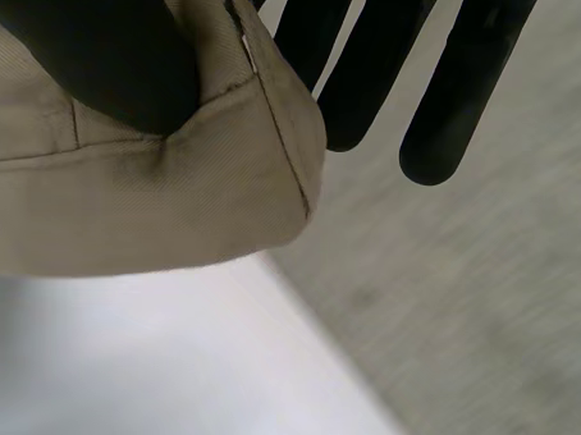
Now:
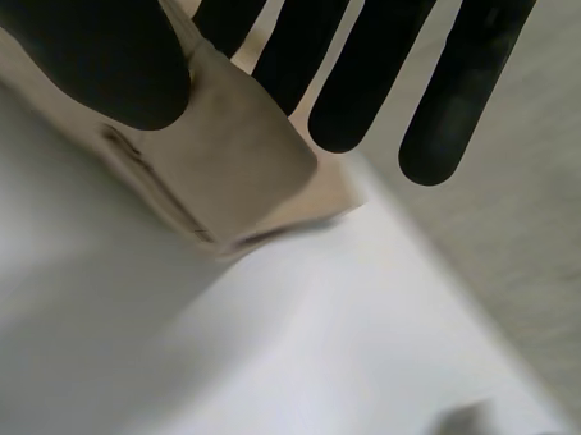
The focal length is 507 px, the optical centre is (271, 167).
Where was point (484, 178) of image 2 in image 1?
[422, 329]
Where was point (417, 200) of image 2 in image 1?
[361, 349]
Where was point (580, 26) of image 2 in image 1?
[495, 186]
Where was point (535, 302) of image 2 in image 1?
out of view
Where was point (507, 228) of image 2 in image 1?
[448, 380]
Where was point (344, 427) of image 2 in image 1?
out of view
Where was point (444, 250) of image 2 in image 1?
[390, 402]
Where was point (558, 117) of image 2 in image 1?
[485, 270]
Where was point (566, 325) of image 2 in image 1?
out of view
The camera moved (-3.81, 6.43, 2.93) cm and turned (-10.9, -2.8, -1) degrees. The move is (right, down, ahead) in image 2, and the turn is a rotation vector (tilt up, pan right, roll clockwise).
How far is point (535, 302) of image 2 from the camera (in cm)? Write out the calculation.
In image 1: out of view, so can't triangulate
Estimated depth ≈ 54.0 cm
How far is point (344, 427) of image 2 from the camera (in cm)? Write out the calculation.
In image 1: out of view, so can't triangulate
Estimated depth ≈ 26.5 cm
